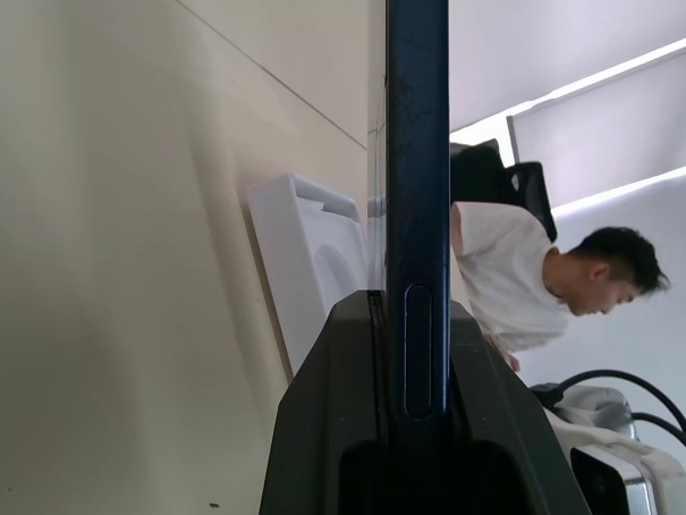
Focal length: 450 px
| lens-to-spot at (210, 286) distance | 17 cm |
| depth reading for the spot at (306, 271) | 21 cm |
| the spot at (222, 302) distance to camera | 18 cm |
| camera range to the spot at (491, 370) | 7 cm |
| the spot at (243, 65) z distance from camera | 25 cm |
